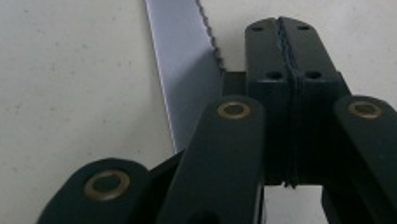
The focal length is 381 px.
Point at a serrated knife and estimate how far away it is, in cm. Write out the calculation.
Pixel: (172, 21)
Edges: (149, 19), (200, 8)
Size in pixels = sqrt((200 - 149)^2 + (19 - 8)^2) = 52 px
Actual size: about 1.4 cm
Distance = focal length * actual size / size in pixels = 381 * 1.4 / 52 = 10.3 cm
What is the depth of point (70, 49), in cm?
9.8
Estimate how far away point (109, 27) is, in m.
0.102
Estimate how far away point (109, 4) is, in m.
0.103
